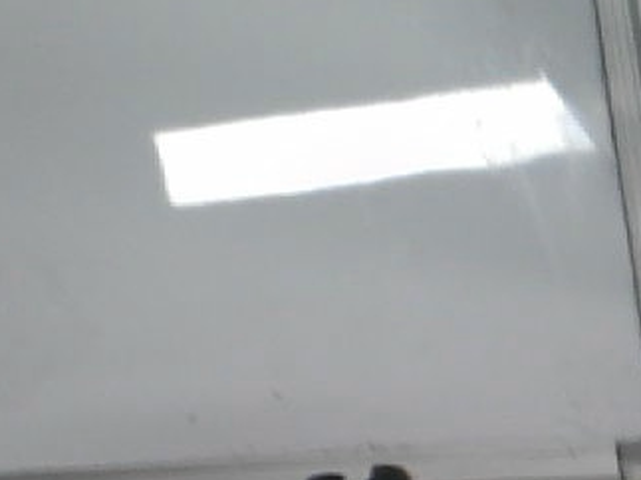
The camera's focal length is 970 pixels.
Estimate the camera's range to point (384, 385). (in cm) From where the picture was taken, point (384, 385) is about 25.3 cm away.
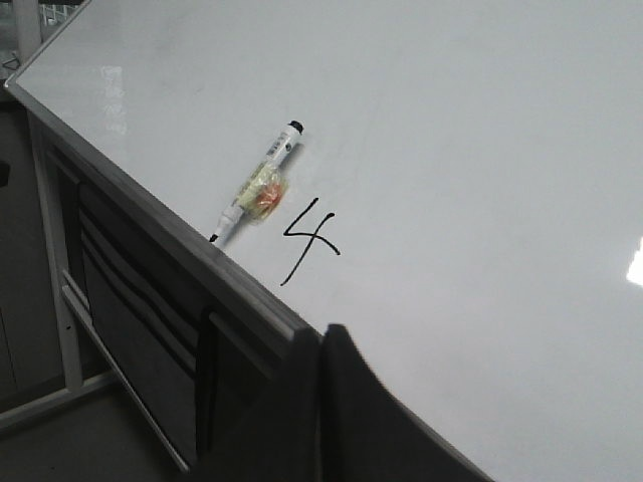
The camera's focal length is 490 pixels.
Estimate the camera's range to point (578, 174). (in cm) From where the picture was taken, point (578, 174) is about 33.1 cm away.
